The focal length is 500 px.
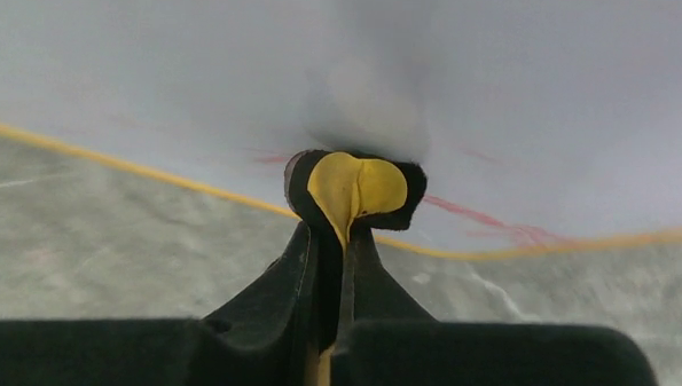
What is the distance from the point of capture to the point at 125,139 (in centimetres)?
21.2

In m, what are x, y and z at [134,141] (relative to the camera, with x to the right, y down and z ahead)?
(-0.088, -0.022, 0.213)

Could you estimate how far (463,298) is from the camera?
0.925 ft

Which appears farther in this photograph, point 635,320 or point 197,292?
point 635,320

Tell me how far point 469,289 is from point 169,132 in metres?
0.179

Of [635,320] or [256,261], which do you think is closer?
[256,261]

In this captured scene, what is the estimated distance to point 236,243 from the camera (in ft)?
0.788

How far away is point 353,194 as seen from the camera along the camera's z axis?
4.99 inches

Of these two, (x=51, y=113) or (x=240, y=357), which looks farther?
(x=51, y=113)

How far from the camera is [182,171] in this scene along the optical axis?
0.727ft

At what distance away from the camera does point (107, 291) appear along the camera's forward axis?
23.6 cm

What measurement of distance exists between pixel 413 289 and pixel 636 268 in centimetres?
14.7

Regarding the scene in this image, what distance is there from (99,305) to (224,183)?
0.083m

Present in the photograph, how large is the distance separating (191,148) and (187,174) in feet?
0.041

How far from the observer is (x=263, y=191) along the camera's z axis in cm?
23.2

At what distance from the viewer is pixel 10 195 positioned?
21.1 cm

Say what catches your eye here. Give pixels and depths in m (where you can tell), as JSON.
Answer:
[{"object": "faint red scrawl", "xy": [490, 221]}, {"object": "small yellow-and-black eraser", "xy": [358, 187], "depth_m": 0.127}]

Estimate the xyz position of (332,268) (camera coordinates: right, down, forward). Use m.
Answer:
(-0.002, 0.016, 0.108)
